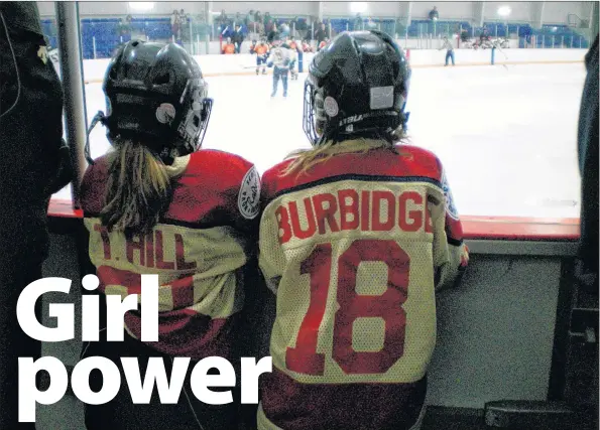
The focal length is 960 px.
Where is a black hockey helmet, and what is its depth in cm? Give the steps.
Pixel: (156, 98)
Edge pixels: (119, 49), (195, 150)
Size in pixels = √((195 − 119)² + (150 − 49)²) = 126 px
True size ≈ 28.0 cm
Depth = focal length × true size / size in pixels = 960 × 28.0 / 126 = 213.3 cm
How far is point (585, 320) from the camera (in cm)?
235.0
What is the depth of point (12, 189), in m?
2.17
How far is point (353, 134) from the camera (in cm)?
211.7
